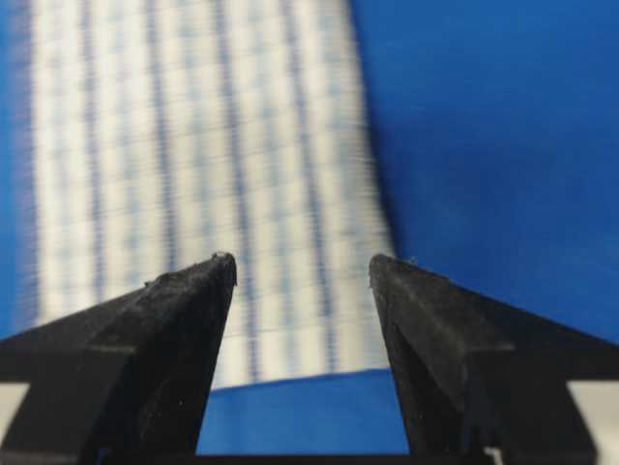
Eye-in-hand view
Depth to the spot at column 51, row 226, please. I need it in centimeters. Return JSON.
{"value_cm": 23.9}

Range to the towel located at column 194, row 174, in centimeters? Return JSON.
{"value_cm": 23.3}

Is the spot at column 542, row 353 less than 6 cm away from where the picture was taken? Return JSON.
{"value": false}

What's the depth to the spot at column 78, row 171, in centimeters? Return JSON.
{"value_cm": 24.1}

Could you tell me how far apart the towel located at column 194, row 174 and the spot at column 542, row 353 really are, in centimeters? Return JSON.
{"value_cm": 17.0}

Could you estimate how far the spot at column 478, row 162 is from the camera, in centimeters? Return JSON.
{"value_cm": 22.1}

